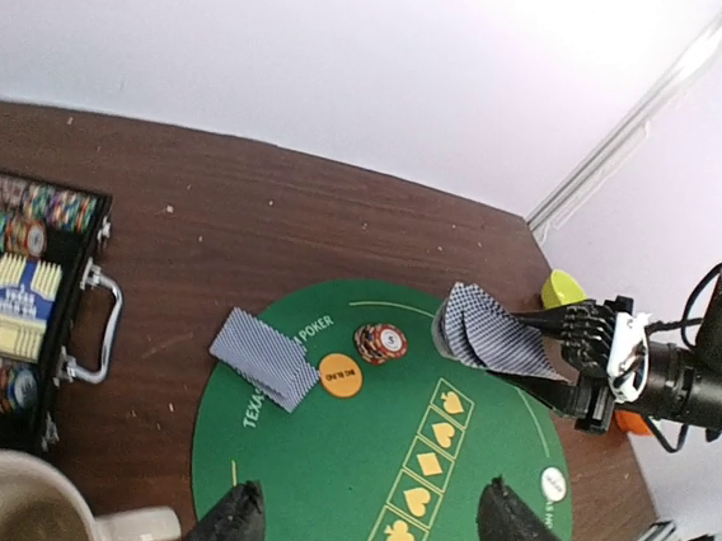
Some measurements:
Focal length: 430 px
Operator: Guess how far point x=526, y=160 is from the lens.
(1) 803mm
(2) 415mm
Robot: 1
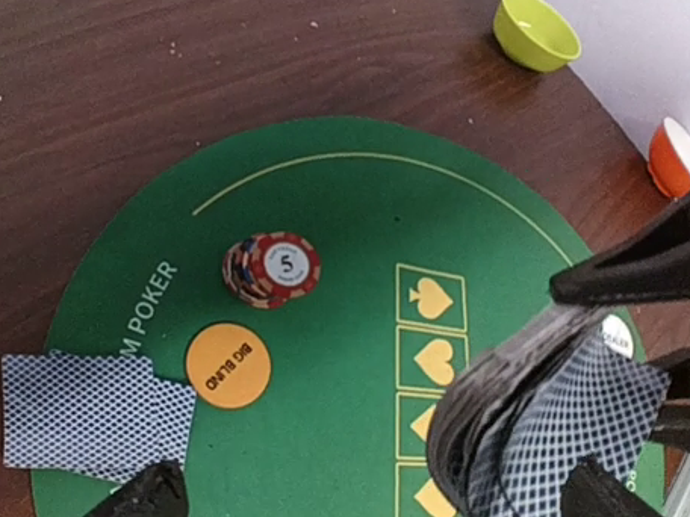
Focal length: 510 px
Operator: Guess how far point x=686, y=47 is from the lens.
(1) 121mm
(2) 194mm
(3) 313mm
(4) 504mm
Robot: 4
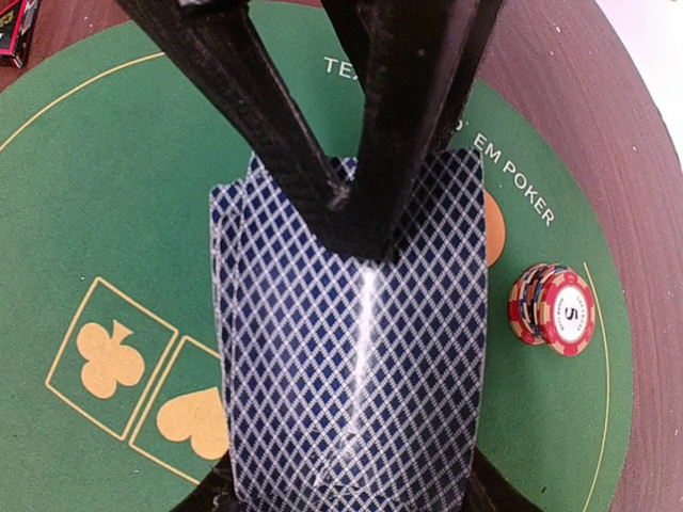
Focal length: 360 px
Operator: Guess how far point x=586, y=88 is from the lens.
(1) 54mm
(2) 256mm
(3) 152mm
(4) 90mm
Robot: 2
